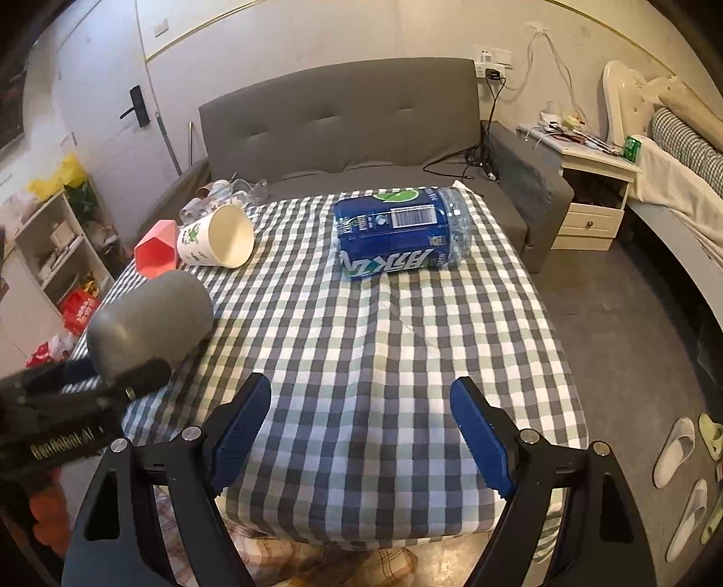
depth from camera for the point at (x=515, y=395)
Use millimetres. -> 158 millimetres
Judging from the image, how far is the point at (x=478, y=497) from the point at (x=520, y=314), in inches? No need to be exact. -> 6 inches
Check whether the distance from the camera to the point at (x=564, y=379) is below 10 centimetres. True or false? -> false
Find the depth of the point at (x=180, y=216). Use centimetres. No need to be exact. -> 91 centimetres
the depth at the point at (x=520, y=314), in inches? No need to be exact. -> 8 inches
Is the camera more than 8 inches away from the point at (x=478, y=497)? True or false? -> false
